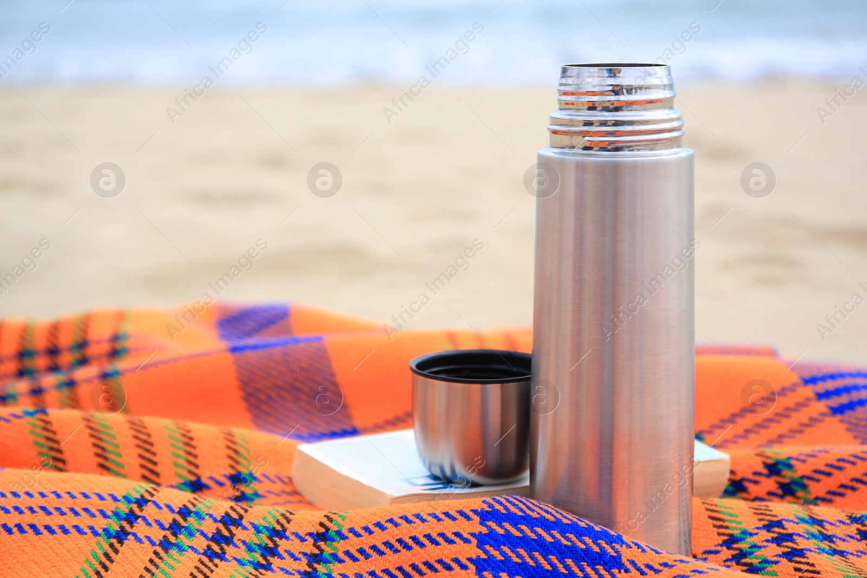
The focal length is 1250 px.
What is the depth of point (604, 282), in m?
0.549
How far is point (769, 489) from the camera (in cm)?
66.3
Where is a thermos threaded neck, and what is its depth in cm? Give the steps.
Pixel: (615, 108)
Edges: (551, 114), (681, 115)
Size in pixels = √((681 − 551)² + (115 − 114)²) = 130 px
True size ≈ 5.7 cm
Distance from the camera = focal length × true size / size in pixels = 1250 × 5.7 / 130 = 54.8 cm
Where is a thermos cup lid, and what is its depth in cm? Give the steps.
Pixel: (473, 365)
Edges: (409, 365), (530, 365)
Size in pixels = 530 − 409 = 121 px
True size ≈ 6.2 cm
Distance from the camera = focal length × true size / size in pixels = 1250 × 6.2 / 121 = 64.0 cm
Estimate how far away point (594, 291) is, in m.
0.552
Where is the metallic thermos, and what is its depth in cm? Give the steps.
Pixel: (616, 307)
Edges: (609, 64), (623, 532)
Size in pixels = √((623 − 609)² + (532 − 64)²) = 468 px
True size ≈ 20.8 cm
Distance from the camera = focal length × true size / size in pixels = 1250 × 20.8 / 468 = 55.6 cm
